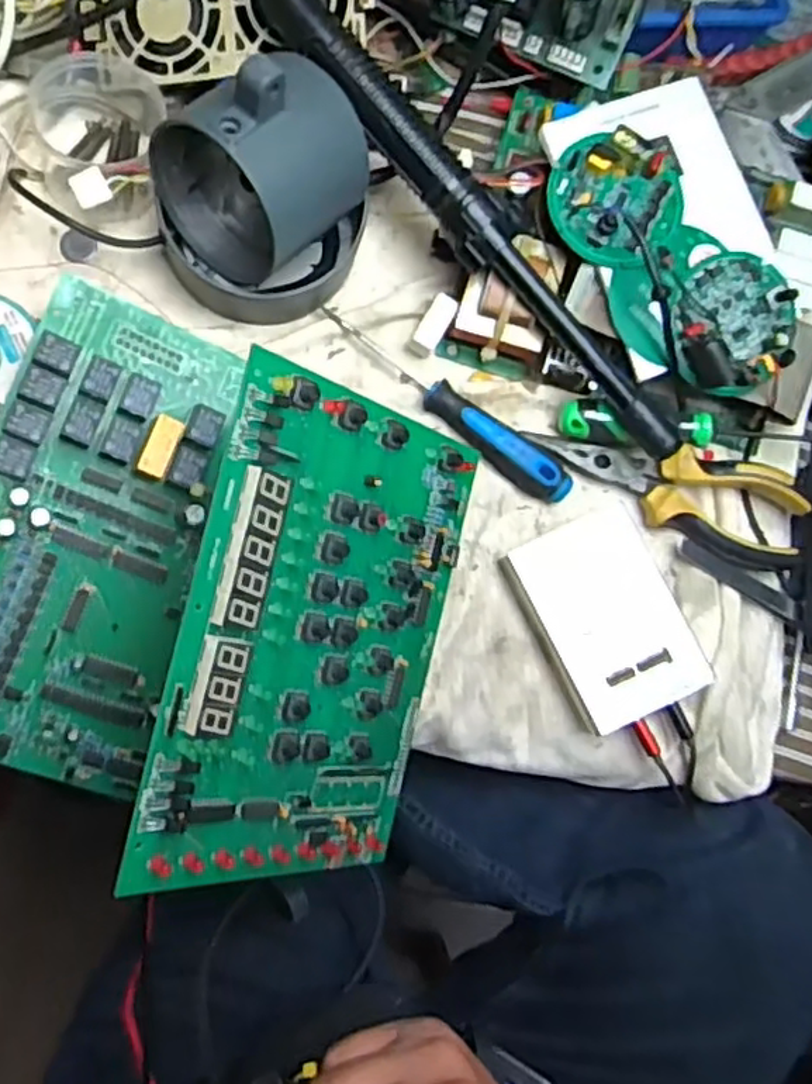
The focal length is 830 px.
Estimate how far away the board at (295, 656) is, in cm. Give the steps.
Edges: (268, 350), (132, 897)
Physical size across the line of sight ≈ 25.4 cm
Size in the image = √((268 - 132)² + (897 - 350)²) = 564 px
Depth = focal length · physical size / size in the image = 830 · 25.4 / 564 = 37.4 cm
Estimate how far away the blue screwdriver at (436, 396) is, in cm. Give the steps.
Edges: (324, 306), (564, 498)
Physical size across the line of sight ≈ 16.7 cm
Size in the image = √((564 - 324)² + (498 - 306)²) = 307 px
Depth = focal length · physical size / size in the image = 830 · 16.7 / 307 = 45.1 cm
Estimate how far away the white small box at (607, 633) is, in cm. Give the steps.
Edges: (559, 526), (655, 713)
Physical size across the line of sight ≈ 11.1 cm
Size in the image = √((655 - 559)² + (713 - 526)²) = 210 px
Depth = focal length · physical size / size in the image = 830 · 11.1 / 210 = 43.9 cm
